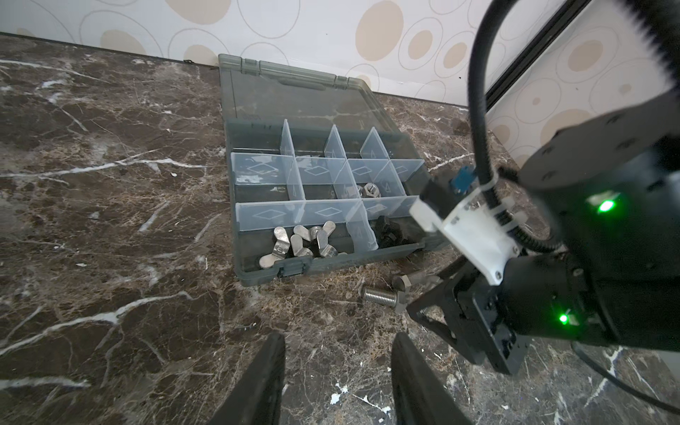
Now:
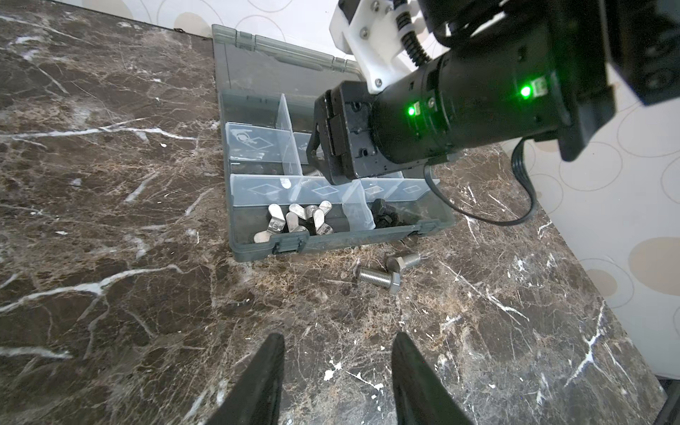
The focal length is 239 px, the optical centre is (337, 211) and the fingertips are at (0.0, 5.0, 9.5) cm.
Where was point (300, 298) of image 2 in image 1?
[305, 320]
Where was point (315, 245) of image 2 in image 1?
[319, 267]
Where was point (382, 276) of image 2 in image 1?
[387, 295]
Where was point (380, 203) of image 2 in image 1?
[383, 220]
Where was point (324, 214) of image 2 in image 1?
[328, 235]
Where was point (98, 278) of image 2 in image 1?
[114, 308]
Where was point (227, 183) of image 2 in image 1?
[233, 210]
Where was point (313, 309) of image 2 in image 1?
[319, 330]
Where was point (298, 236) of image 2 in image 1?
[302, 261]
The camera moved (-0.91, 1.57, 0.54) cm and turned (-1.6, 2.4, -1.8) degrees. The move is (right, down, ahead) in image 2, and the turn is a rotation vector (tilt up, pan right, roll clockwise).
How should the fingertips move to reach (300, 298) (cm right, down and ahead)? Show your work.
Match in image 1: (305, 320)
Lens distortion: small, but non-square pixels can throw off triangulation
Depth by eye ~ 25.7 cm
Right of the camera ~ -4.0 cm
Down from the camera ~ 8.8 cm
Offset = (right, down, depth) - fingertips = (-4.0, 8.8, 25.7) - (0.0, 5.0, 9.5) = (-4.0, 3.8, 16.2) cm
If I closed now, would that point be between the fingertips? no
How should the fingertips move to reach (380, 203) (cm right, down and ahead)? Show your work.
Match in image 1: (383, 220)
Lens distortion: small, but non-square pixels can throw off triangulation
Depth by eye ~ 33.8 cm
Right of the camera = (x - centre x) * depth / focal length = (380 - 337) * 33.8 / 239 = 6.1 cm
Down from the camera = (y - centre y) * depth / focal length = (203 - 211) * 33.8 / 239 = -1.1 cm
Offset = (right, down, depth) - fingertips = (6.1, -1.1, 33.8) - (0.0, 5.0, 9.5) = (6.1, -6.1, 24.3) cm
If I closed now, would that point be between the fingertips? no
